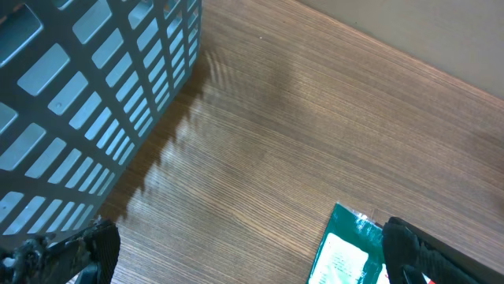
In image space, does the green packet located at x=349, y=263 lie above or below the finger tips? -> below
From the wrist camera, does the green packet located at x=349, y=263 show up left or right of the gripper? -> right
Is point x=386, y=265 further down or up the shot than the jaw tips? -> down
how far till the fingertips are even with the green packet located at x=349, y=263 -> about 5.4 inches
